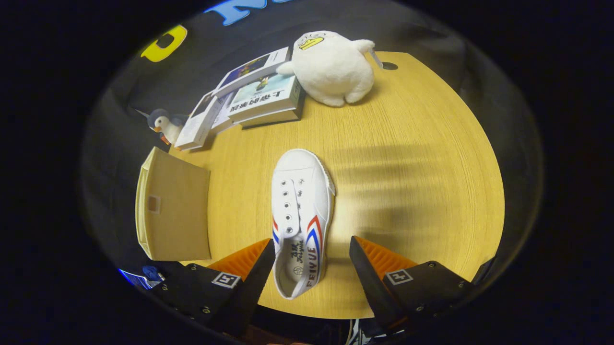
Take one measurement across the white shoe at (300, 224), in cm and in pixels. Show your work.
Real size ≈ 7.7 cm
Edges: (272, 224), (330, 224)
Apparent size = 330 - 272 = 58 px
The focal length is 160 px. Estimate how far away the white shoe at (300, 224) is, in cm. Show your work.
Distance = focal length * real size / apparent size = 160 * 7.7 / 58 = 21.2 cm
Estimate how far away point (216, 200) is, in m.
0.330
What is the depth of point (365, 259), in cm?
10.0
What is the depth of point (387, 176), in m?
0.213
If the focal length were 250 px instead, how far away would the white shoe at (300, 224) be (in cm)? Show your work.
Distance = focal length * real size / apparent size = 250 * 7.7 / 58 = 33.2 cm
